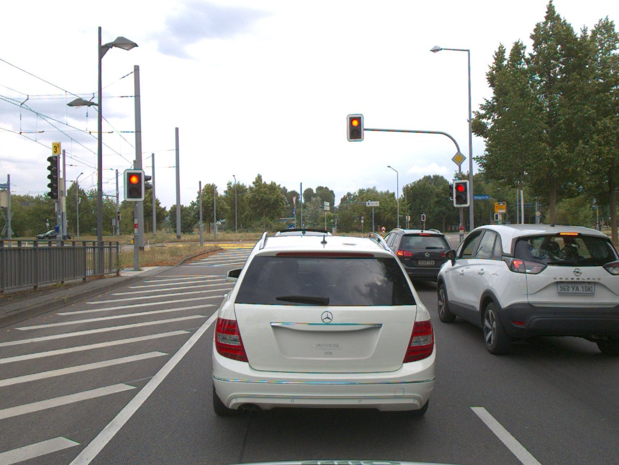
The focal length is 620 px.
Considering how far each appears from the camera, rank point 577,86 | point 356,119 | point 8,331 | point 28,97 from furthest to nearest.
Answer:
1. point 577,86
2. point 28,97
3. point 356,119
4. point 8,331

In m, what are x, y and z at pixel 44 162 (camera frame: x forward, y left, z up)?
(20.82, 8.77, 2.19)

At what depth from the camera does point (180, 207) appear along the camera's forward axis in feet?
165

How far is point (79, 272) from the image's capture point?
48.6 ft

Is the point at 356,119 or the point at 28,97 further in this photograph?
the point at 28,97

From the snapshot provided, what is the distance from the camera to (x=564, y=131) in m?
30.6

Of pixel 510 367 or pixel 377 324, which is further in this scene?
pixel 510 367

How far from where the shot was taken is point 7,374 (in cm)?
657

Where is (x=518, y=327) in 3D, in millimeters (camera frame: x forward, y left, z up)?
(7305, -2460, -1058)

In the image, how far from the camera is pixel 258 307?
4346 millimetres

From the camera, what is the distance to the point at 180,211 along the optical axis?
50233mm

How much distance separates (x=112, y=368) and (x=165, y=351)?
3.73ft

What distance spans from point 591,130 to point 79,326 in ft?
91.3

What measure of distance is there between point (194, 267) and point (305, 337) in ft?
61.2

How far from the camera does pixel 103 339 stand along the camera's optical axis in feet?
28.2

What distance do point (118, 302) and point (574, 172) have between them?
24.1m

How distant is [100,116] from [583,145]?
22.1 m

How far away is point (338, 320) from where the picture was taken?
13.8 ft

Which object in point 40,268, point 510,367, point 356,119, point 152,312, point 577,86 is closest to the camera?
point 510,367

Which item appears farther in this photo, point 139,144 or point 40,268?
point 139,144

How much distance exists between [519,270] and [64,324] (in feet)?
22.2

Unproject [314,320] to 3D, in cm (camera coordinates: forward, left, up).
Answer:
(425, -3, -57)

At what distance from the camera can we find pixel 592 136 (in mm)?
30148
